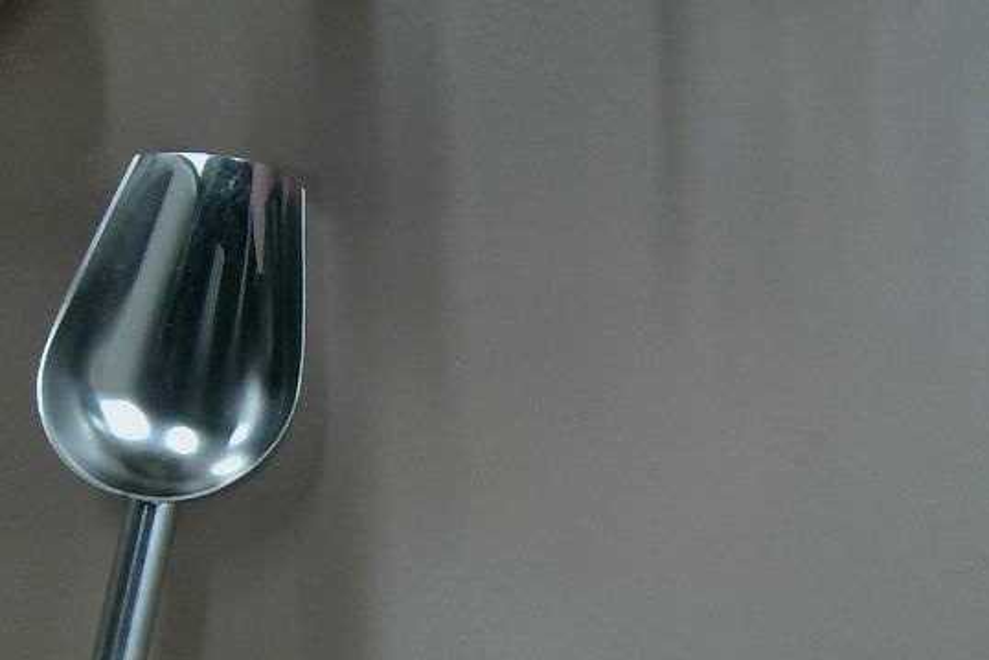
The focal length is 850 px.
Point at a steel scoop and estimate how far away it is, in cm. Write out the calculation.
Pixel: (175, 331)
Endpoints: (35, 390), (233, 483)
Size in the image = √((233 - 35)² + (483 - 390)²) = 219 px
Actual size ≈ 8.0 cm
Distance from the camera = focal length · actual size / size in the image = 850 · 8.0 / 219 = 31.1 cm
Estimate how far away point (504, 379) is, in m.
0.376
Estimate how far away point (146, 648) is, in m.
0.326
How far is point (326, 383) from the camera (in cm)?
37.1
